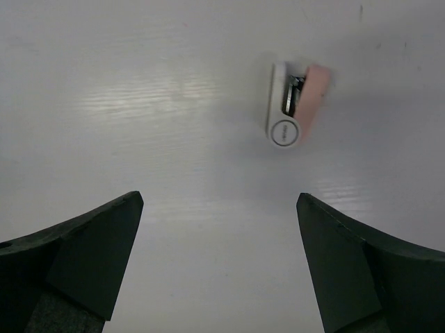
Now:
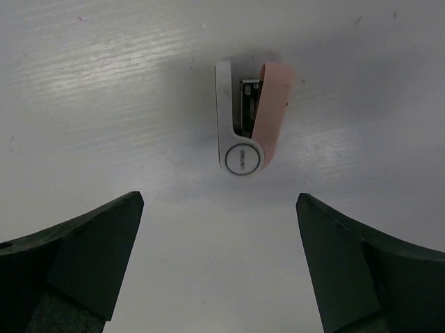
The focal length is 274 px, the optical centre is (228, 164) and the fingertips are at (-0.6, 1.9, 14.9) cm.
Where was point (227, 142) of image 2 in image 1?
[275, 117]
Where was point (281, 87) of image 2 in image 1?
[320, 81]
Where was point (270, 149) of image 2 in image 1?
[306, 128]
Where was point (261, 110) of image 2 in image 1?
[303, 98]
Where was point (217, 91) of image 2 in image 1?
[274, 79]
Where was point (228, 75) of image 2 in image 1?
[283, 70]
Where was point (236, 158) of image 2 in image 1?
[280, 131]
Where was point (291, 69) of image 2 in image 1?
[328, 70]
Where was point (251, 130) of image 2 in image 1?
[293, 112]
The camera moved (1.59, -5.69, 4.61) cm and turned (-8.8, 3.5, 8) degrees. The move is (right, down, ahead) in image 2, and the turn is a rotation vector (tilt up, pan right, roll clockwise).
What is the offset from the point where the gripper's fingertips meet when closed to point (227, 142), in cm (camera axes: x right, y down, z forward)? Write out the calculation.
In image 1: (275, 117)
Lens distortion: small
Without the rotation = (275, 117) rotated by (8.8, -3.5, -8) degrees = (249, 68)
Disparity in y = 68 - 142 = -74 px
Pixels from centre = 68 - 164 = -96 px
Depth = (focal length × move down - pixels from centre × move ahead) / disparity = (274 × (-5.69) - (-96) × 4.61) / (-74) = (-1559.06 - (-442.56)) / (-74) = -1116.5 / (-74) = 15.1 cm
Right of the camera = (x - centre x) × depth / focal length = (227 - 228) × 15.1 / 274 = -0.1 cm
Down from the camera = (y - centre y) × depth / focal length = (142 - 164) × 15.1 / 274 = -1.2 cm
From the fingertips = (right, down, depth) - fingertips = (-0.1, -1.2, 15.1) - (-0.6, 1.9, 14.9) = (0.5, -3.1, 0.2) cm
Is that point where the fingertips would close? no
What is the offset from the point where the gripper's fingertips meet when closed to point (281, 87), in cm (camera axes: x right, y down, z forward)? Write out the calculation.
In image 1: (320, 81)
Lens distortion: small
Without the rotation = (320, 81) rotated by (8.8, -3.5, -8) degrees = (291, 23)
Disparity in y = 23 - 87 = -64 px
Pixels from centre = 23 - 164 = -141 px
Depth = (focal length × move down - pixels from centre × move ahead) / disparity = (274 × (-5.69) - (-141) × 4.61) / (-64) = (-1559.06 - (-650.01)) / (-64) = -909.05 / (-64) = 14.2 cm
Right of the camera = (x - centre x) × depth / focal length = (281 - 228) × 14.2 / 274 = 2.7 cm
Down from the camera = (y - centre y) × depth / focal length = (87 - 164) × 14.2 / 274 = -4.0 cm
From the fingertips = (right, down, depth) - fingertips = (2.7, -4.0, 14.2) - (-0.6, 1.9, 14.9) = (3.3, -5.9, -0.7) cm
Is that point where the fingertips would close? no
